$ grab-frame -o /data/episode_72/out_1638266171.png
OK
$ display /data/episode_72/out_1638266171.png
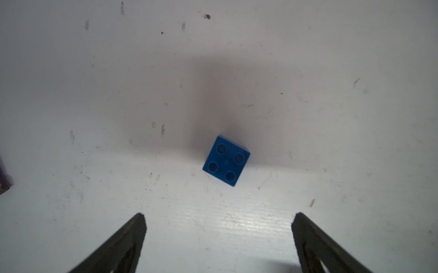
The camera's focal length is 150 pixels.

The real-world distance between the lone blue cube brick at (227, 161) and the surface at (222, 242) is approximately 85mm.
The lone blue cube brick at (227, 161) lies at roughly 131mm from the camera.
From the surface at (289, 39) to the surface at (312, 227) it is 140mm.
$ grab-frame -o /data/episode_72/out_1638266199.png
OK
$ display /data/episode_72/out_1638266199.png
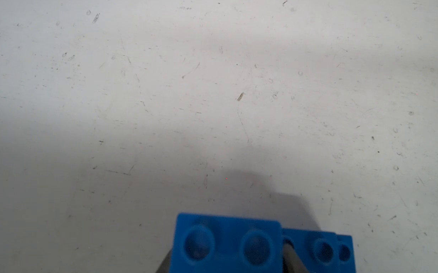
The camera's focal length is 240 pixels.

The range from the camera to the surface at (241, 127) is 184mm.
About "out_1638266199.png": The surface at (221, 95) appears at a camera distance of 193mm.
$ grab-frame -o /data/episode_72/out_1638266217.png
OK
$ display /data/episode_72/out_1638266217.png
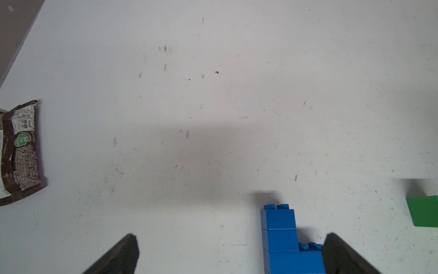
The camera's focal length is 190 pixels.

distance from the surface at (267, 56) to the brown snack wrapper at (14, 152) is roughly 373mm
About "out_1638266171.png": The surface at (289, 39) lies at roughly 139mm from the camera.
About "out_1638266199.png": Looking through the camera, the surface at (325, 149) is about 175mm away.
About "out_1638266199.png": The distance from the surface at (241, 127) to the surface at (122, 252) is 112mm.
